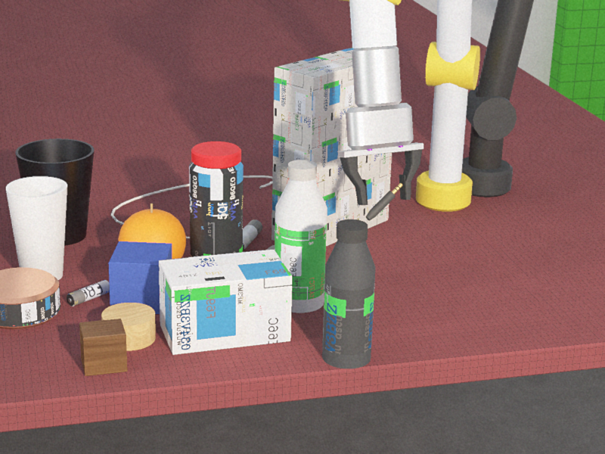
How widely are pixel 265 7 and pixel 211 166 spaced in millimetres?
1432

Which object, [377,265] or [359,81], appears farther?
[377,265]

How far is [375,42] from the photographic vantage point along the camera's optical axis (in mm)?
1173

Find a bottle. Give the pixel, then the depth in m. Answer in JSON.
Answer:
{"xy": [302, 235], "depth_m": 1.284}

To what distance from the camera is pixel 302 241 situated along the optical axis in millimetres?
1286

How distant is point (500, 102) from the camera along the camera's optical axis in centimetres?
161.0

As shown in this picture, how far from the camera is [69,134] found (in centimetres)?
186.1

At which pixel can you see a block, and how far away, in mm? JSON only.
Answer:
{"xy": [137, 272], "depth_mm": 1288}

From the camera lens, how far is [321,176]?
4.728 feet

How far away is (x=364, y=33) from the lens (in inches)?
46.22

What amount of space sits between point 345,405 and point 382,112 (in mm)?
1511

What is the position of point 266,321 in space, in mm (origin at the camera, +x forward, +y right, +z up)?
(1239, -36, -95)

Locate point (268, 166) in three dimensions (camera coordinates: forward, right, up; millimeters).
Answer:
(1750, -48, 86)

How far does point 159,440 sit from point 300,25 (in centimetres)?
89.7

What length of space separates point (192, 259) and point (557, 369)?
39.1 cm

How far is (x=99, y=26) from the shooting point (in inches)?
99.16

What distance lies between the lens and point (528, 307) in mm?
1344

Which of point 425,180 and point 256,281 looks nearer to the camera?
point 256,281

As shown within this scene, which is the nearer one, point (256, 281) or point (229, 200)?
point (256, 281)
